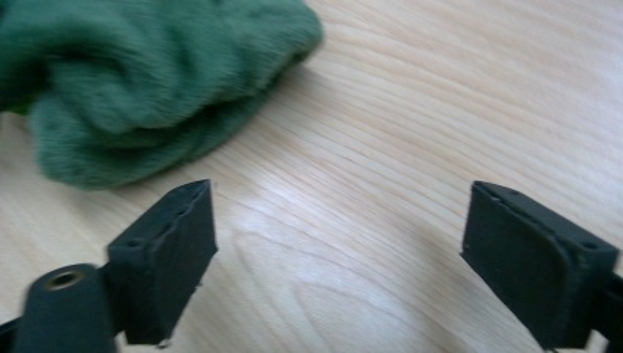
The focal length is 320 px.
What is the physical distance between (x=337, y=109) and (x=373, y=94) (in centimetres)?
2.0

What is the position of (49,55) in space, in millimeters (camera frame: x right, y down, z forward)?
(-81, -37, 98)

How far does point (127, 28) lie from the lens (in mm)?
98

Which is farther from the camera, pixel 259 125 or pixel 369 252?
pixel 259 125

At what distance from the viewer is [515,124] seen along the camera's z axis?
14.1 centimetres

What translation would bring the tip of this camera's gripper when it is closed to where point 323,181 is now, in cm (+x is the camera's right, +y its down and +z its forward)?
(-0.4, -0.4, 1.5)

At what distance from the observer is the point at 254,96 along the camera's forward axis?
0.136 metres

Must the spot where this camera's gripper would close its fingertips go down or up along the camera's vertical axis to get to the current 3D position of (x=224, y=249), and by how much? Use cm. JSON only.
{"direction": "down", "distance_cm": 1.9}

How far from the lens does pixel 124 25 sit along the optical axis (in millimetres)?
98

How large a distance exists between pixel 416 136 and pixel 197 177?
0.305 ft

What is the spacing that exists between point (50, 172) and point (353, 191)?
0.336ft

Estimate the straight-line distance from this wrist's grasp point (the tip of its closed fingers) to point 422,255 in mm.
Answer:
37

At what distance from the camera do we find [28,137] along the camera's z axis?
135 mm

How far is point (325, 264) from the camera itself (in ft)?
0.364

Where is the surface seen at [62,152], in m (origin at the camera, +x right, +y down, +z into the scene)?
(-0.079, -0.008, 0.101)

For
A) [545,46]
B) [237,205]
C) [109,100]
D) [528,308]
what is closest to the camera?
[528,308]

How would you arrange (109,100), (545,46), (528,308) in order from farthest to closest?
(545,46), (109,100), (528,308)

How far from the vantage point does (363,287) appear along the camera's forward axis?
0.352 feet

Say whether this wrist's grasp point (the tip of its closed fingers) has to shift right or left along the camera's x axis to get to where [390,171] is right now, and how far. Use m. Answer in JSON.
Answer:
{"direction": "right", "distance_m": 0.023}

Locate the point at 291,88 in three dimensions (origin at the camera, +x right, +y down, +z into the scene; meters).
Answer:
(-0.009, -0.041, 0.151)

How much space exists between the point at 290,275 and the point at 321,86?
3.50 inches

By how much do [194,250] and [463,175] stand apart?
0.344ft

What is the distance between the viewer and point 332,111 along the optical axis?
14.5 cm

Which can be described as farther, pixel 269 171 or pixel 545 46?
pixel 545 46

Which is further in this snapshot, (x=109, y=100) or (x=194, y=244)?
(x=109, y=100)

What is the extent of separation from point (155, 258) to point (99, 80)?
0.234 feet

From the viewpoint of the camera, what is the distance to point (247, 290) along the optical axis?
10.6 centimetres
